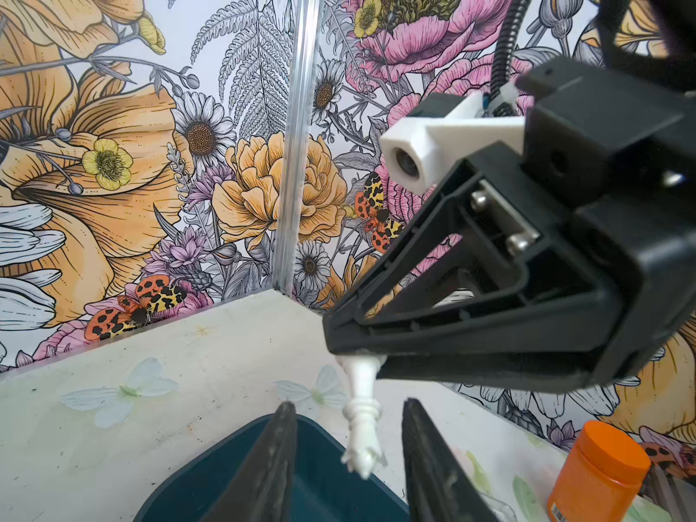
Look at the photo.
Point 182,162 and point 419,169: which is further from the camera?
point 182,162
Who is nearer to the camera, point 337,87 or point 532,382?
point 532,382
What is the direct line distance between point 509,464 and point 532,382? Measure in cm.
37.9
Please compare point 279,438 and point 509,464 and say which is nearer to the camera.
point 279,438
